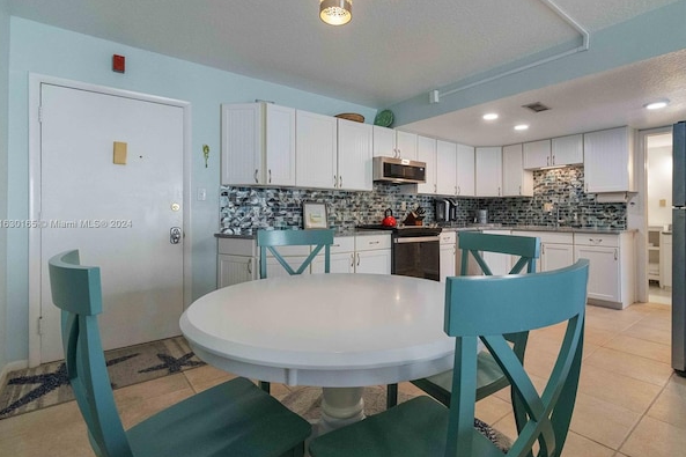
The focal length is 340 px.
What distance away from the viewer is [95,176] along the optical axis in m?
2.66

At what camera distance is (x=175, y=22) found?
2392mm

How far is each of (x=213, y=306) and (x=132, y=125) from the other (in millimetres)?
2342

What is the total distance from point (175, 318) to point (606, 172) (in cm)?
497

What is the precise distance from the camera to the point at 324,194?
12.6 feet

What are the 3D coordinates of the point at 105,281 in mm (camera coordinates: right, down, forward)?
(-1852, 415, 2718)

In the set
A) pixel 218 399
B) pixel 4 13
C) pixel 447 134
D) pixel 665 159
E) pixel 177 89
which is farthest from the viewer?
pixel 665 159

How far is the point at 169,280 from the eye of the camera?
2962 millimetres

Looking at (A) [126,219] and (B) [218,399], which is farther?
(A) [126,219]

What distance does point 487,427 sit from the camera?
5.54 ft

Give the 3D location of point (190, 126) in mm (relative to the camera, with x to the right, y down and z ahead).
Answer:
(-1332, -893, 2997)

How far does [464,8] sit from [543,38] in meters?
0.82

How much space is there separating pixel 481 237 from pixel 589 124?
3.24 metres

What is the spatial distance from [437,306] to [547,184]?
464 centimetres

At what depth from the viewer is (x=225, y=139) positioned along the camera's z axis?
3.14m

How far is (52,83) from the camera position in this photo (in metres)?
2.48

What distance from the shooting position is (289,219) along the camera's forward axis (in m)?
3.60

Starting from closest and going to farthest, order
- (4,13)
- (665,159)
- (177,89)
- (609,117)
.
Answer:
(4,13), (177,89), (609,117), (665,159)

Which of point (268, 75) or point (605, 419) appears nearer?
point (605, 419)

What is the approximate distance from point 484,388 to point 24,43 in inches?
137

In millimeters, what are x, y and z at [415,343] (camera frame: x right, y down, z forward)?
(176, 275, 812)

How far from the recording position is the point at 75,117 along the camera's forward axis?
2.57 meters
